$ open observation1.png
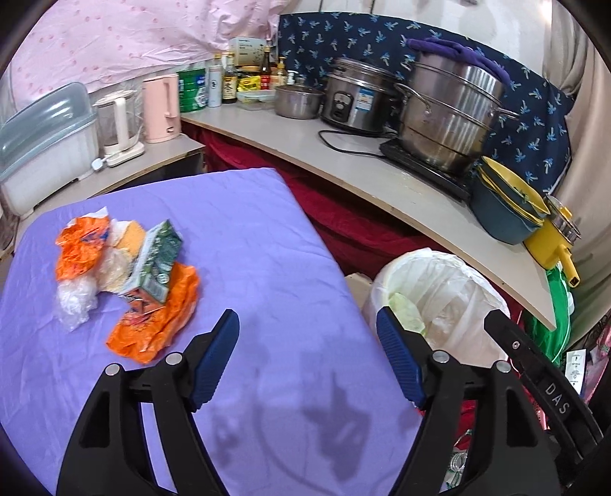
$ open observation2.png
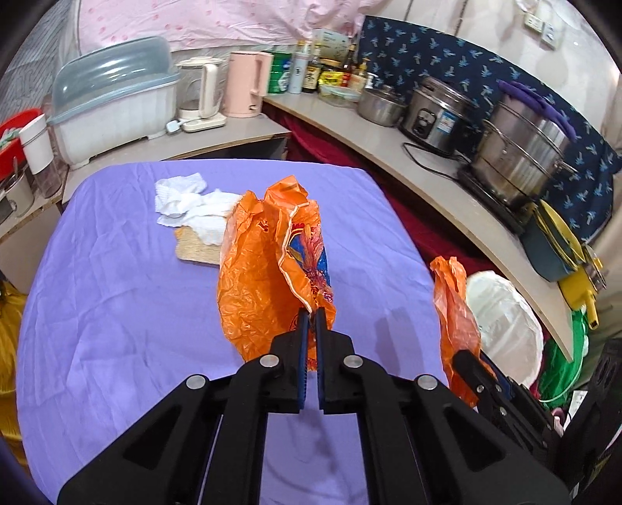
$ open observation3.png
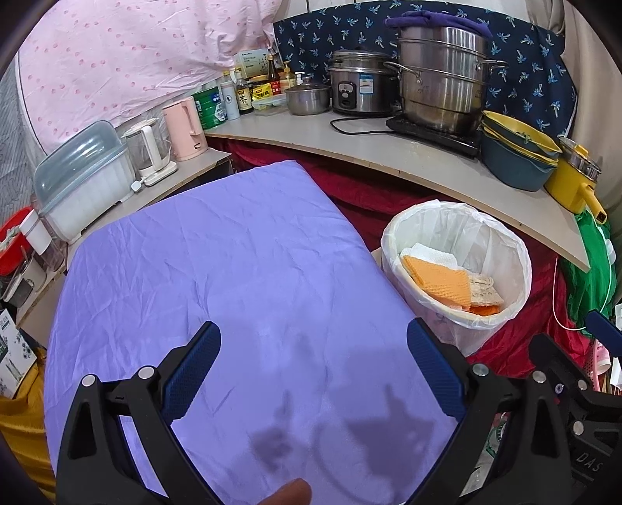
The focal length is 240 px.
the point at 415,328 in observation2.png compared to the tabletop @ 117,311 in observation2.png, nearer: the tabletop @ 117,311 in observation2.png
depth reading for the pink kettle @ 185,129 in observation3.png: 72 cm
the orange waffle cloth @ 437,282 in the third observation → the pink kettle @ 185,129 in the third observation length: 92 cm
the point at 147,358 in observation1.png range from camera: 18 cm
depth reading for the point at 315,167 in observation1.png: 49 cm
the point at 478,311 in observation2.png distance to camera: 44 cm
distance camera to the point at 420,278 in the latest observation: 28 cm
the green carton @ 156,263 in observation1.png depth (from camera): 23 cm
